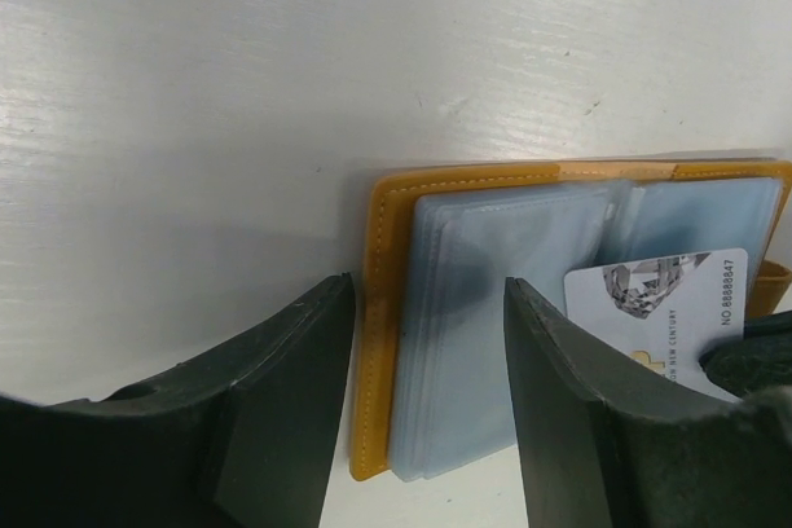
The approach-axis offset between the TCP and the pale credit card is 0.01 m.
The side-to-side move that centers the gripper on the pale credit card is 0.07 m to the right.
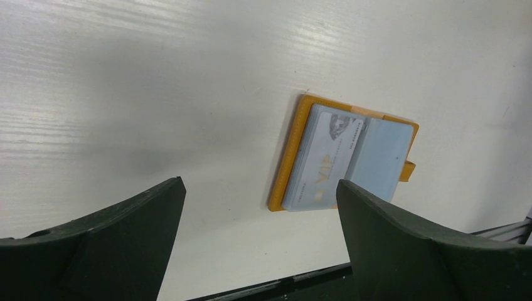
The approach-axis offset between the TCP and the pale credit card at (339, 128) is 0.08 m.
The side-to-side move that centers the gripper on the pale credit card is 0.06 m to the right.
